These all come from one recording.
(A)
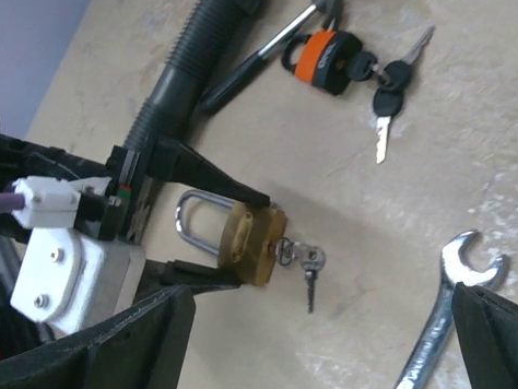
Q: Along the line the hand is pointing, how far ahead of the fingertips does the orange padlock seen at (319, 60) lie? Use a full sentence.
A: In the pointing direction, the distance still to close between the jaws and the orange padlock seen at (319, 60) is 234 mm.
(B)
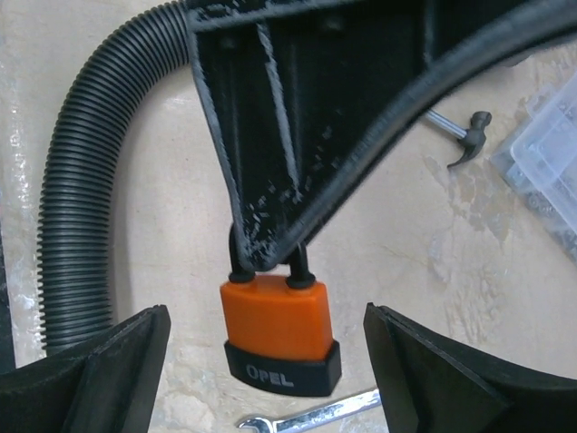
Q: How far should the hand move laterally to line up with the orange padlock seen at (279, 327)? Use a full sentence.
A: With respect to the gripper tips, the lateral displacement of the orange padlock seen at (279, 327) is 4 mm to the right.
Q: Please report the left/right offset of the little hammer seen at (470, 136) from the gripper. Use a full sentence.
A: In the left-right direction, the little hammer seen at (470, 136) is displaced from the claw by 196 mm to the right.
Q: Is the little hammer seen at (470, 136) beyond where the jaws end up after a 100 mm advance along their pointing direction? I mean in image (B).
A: Yes.
